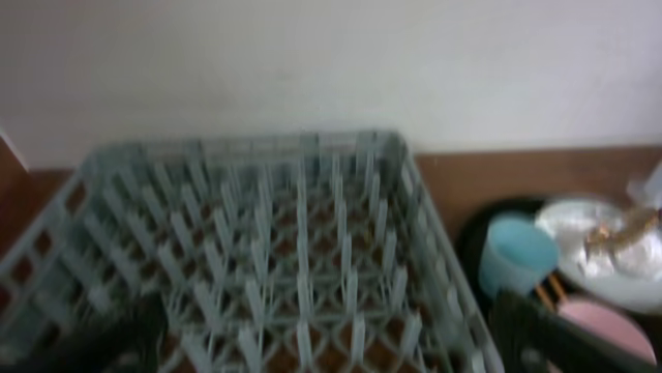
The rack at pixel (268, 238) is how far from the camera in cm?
48.4
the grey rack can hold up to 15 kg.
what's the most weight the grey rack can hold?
15 kg
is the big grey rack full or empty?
the rack looks empty.
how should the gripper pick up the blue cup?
gently, by its rim or sides
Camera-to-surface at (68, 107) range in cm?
57.3
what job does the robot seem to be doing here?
it looks like it's loading dishes into a rack.
